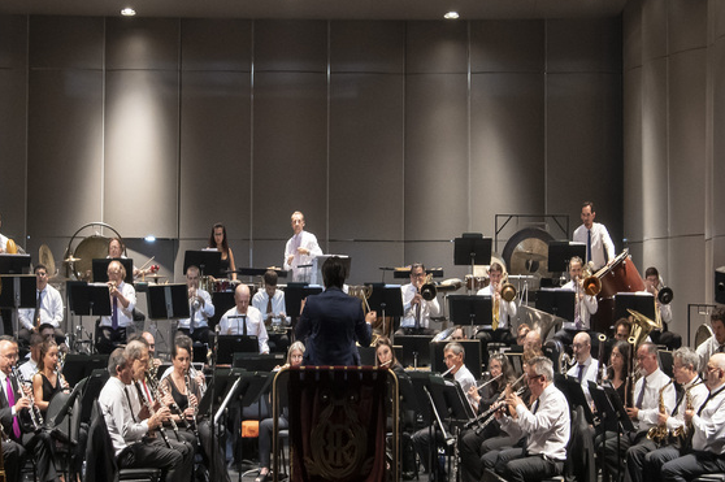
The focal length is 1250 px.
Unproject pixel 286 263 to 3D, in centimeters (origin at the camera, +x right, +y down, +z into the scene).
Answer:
(-99, 29, 1625)

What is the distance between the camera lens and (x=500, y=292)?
48.9ft

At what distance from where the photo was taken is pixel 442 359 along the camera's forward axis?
1152cm

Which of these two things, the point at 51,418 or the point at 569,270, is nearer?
the point at 51,418

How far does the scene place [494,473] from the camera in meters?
7.98

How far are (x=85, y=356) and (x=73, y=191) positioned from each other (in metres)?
9.16

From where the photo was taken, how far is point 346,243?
19.2 m

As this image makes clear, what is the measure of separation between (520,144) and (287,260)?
4.95 metres

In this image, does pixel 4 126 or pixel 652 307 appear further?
pixel 4 126

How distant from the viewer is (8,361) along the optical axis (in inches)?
374

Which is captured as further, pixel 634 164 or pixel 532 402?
pixel 634 164

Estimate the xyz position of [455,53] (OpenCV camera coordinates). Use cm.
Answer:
(144, -290, 1939)

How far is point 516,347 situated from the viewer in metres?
13.0

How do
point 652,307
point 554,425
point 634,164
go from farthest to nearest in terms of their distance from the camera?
point 634,164 > point 652,307 > point 554,425

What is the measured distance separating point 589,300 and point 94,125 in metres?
8.37

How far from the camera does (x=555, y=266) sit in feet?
47.4

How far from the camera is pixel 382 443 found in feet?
24.0

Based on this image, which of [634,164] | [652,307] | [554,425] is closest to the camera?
[554,425]

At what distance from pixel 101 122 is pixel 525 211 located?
6599mm

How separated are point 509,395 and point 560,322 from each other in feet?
21.1

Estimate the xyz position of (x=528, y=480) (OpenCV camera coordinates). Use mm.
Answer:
(1092, 1578, 8337)

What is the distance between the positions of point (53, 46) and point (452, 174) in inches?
253

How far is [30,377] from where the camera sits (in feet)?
33.8
